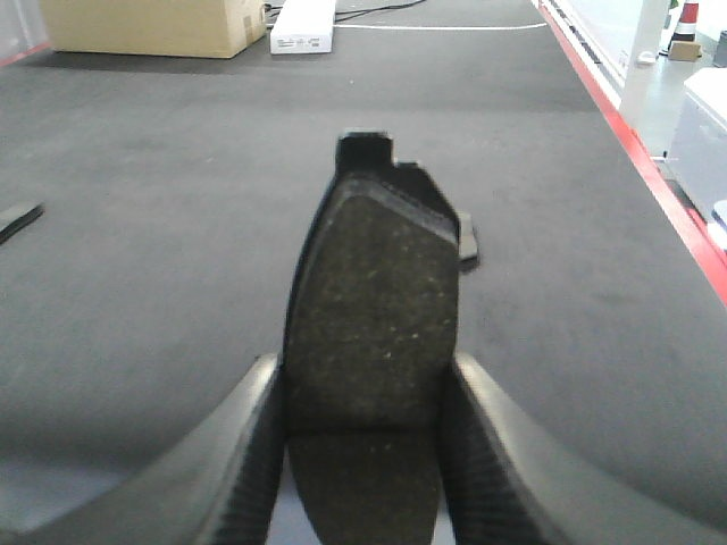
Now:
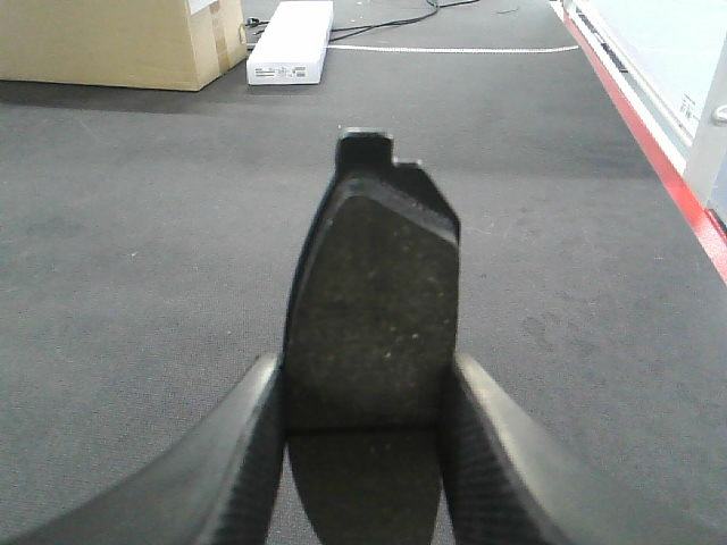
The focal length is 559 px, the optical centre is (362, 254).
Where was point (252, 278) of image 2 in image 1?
[298, 172]
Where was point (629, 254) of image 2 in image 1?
[571, 155]
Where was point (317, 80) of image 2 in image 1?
[329, 49]
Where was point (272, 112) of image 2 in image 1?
[294, 73]
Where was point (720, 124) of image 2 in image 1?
[642, 66]
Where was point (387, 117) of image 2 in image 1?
[388, 75]
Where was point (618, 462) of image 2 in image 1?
[548, 253]
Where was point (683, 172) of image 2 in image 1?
[619, 107]
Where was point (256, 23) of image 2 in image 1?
[269, 7]
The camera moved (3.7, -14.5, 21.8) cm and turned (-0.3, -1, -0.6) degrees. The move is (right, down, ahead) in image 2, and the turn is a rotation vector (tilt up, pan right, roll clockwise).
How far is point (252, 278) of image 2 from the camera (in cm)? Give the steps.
Same point in image 1: (298, 172)
Lens distortion: small
With the camera's turn undone = (298, 172) rotated by (0.3, 1, 0.6) degrees = (309, 169)
Disparity in y = 169 - 278 = -109 px
Pixels from centre = 169 - 254 = -85 px
Depth = (focal length * move down - pixels from centre * move ahead) / disparity = (559 * (-14.5) - (-85) * 21.8) / (-109) = (-8105.5 - (-1853)) / (-109) = -6252.5 / (-109) = 57.4 cm
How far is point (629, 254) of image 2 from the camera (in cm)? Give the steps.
Same point in image 1: (571, 155)
Lens distortion: small
With the camera's turn undone = (571, 155) rotated by (0.3, 1, 0.6) degrees = (583, 154)
Disparity in y = 154 - 254 = -100 px
Pixels from centre = 154 - 254 = -100 px
Depth = (focal length * move down - pixels from centre * move ahead) / disparity = (559 * (-14.5) - (-100) * 21.8) / (-100) = (-8105.5 - (-2180)) / (-100) = -5925.5 / (-100) = 59.3 cm
